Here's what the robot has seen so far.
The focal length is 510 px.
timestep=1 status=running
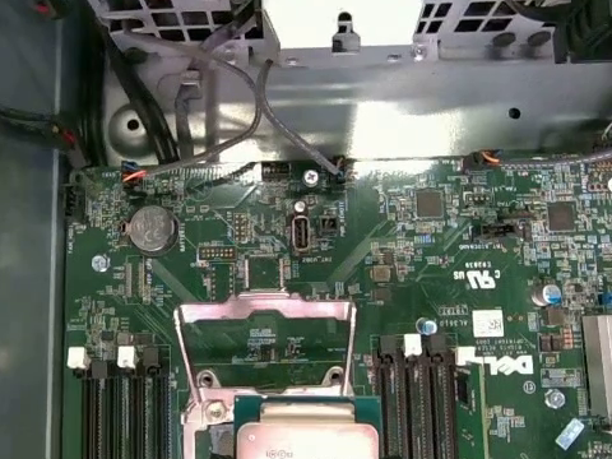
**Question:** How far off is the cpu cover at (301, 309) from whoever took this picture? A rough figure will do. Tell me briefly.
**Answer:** 17 cm from the camera.

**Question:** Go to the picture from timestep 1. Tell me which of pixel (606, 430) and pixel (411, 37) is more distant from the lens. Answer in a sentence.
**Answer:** Pixel (606, 430) sits farther back.

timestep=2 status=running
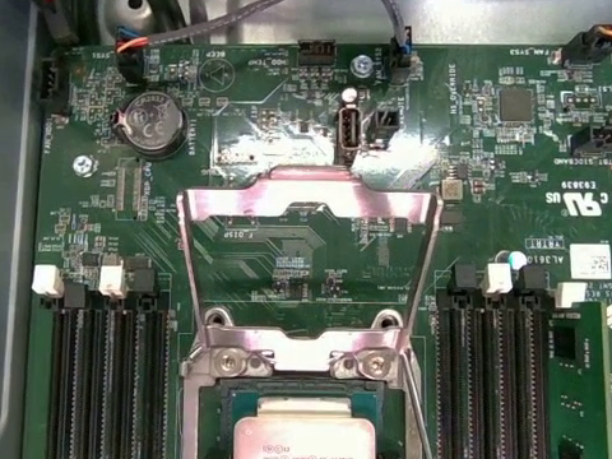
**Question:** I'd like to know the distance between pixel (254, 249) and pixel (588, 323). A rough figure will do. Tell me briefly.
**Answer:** About 10 cm.

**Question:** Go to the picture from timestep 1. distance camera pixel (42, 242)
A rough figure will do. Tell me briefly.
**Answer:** 20 cm, roughly.

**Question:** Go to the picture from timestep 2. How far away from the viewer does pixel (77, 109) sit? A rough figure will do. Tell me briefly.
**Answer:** Roughly 17 cm.

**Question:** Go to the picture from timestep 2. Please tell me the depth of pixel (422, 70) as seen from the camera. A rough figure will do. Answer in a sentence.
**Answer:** It's roughly 18 cm from the lens.

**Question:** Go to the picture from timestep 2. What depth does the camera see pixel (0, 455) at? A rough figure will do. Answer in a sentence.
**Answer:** That's 15 cm.

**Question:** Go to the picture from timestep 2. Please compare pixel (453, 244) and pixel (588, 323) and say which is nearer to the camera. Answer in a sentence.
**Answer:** Pixel (588, 323) is in front.

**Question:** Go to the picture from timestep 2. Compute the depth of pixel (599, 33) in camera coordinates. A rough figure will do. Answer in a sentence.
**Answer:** I'd estimate 16 cm.

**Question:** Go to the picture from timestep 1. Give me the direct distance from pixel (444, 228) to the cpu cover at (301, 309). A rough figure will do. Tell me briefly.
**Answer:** Roughly 9 cm.

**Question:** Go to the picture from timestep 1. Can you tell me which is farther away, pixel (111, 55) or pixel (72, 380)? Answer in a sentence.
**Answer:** That's pixel (111, 55).

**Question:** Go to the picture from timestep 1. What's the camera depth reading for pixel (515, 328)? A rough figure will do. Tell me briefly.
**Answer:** 22 cm from the camera.

